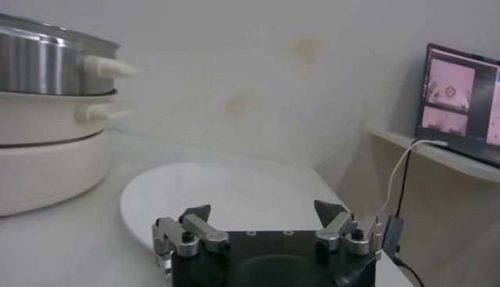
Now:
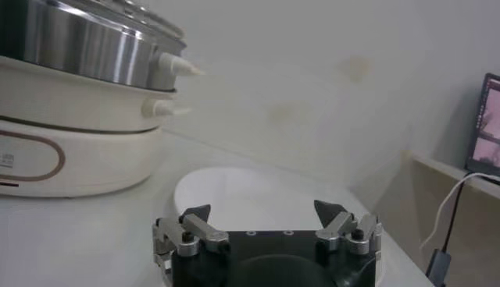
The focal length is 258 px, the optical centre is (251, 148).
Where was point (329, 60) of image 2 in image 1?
[280, 45]
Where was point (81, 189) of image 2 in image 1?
[24, 204]
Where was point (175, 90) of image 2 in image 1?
[115, 92]
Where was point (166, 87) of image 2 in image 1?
[101, 91]
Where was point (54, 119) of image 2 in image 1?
out of view
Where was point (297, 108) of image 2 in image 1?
[255, 96]
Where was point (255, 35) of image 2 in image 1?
[204, 26]
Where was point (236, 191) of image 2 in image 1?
[195, 185]
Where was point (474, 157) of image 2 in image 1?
[423, 125]
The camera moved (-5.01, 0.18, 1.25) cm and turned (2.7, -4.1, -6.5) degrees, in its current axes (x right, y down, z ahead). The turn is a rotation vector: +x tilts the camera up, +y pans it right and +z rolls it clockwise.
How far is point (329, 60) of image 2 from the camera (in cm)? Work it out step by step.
Same point in image 1: (280, 45)
Lens distortion: small
With the camera's turn undone = (280, 45) rotated by (-2.7, 4.1, 6.5) degrees = (309, 63)
Disparity in x = 309 - 329 = -20 px
Pixels from centre = 309 - 251 = 58 px
Depth = (focal length * move right - pixels from centre * move ahead) / disparity = (258 * (-5.01) - 58 * 1.25) / (-20) = (-1292.58 - 72.5) / (-20) = -1365.08 / (-20) = 68.3 cm
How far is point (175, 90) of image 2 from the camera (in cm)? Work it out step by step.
Same point in image 1: (115, 92)
Lens distortion: small
With the camera's turn undone = (115, 92) rotated by (-2.7, 4.1, 6.5) degrees = (145, 93)
Disparity in x = 145 - 175 = -30 px
Pixels from centre = 145 - 251 = -106 px
Depth = (focal length * move right - pixels from centre * move ahead) / disparity = (258 * (-5.01) - (-106) * 1.25) / (-30) = (-1292.58 - (-132.5)) / (-30) = -1160.08 / (-30) = 38.7 cm
